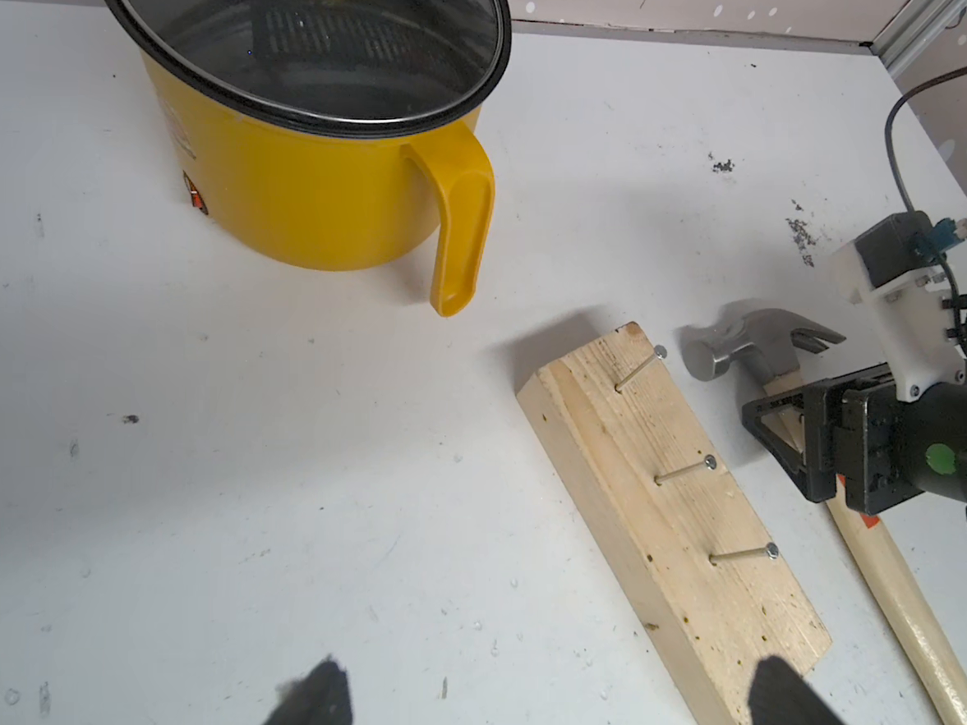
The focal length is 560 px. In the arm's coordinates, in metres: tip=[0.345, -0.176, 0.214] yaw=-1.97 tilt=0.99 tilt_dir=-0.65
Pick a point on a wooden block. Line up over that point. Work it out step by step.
Wooden block: pixel (729, 614)
Where the gripper would land: (401, 679)
Gap right in the image ≈ 0.158 m
Gap up in the image ≈ 0.027 m
Image right, in the arm's axes = (cos(yaw), sin(yaw)) = (cos(-1.97), sin(-1.97)) = (-0.389, -0.921)
Image up, in the arm's axes = (-sin(yaw), cos(yaw)) = (0.921, -0.389)
Move = gap right × image right + gap up × image up = 0.158 × (-0.389, -0.921) + 0.027 × (0.921, -0.389) = (-0.037, -0.156) m
New position = tip + move = (0.345, -0.176) + (-0.037, -0.156) = (0.308, -0.332) m
Distance to move = √((-0.037)² + (-0.156)²) = 0.160 m
Lined up before moving (within 0.02 m)? 0.160 ≥ 0.02, so no
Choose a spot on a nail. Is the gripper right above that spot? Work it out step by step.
Nail: pixel (757, 552)
Where the gripper would land: (401, 679)
Gap right in the image ≈ 0.155 m
Gap up in the image ≈ 0.050 m
Image right, in the arm's axes = (cos(yaw), sin(yaw)) = (cos(-1.97), sin(-1.97)) = (-0.389, -0.921)
Image up, in the arm's axes = (-sin(yaw), cos(yaw)) = (0.921, -0.389)
Move = gap right × image right + gap up × image up = 0.155 × (-0.389, -0.921) + 0.050 × (0.921, -0.389) = (-0.014, -0.162) m
New position = tip + move = (0.345, -0.176) + (-0.014, -0.162) = (0.331, -0.338) m
Distance to move = √((-0.014)² + (-0.162)²) = 0.163 m
Lined up (within 0.02 m)? 0.163 ≥ 0.02, so no
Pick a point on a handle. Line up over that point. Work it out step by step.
Handle: pixel (449, 156)
Where the gripper would land: (401, 679)
Gap right in the image ≈ -0.017 m (as if seen from straight overhead; perspective puts the point's pixel right of the landing spot)
Gap up in the image ≈ 0.189 m
Image right, in the arm's axes = (cos(yaw), sin(yaw)) = (cos(-1.97), sin(-1.97)) = (-0.389, -0.921)
Image up, in the arm's axes = (-sin(yaw), cos(yaw)) = (0.921, -0.389)
Move = gap right × image right + gap up × image up = -0.017 × (-0.389, -0.921) + 0.189 × (0.921, -0.389) = (0.181, -0.058) m
New position = tip + move = (0.345, -0.176) + (0.181, -0.058) = (0.526, -0.234) m
Distance to move = √(0.181² + (-0.058)²) = 0.190 m
Lined up before moving (within 0.02 m)? 0.190 ≥ 0.02, so no
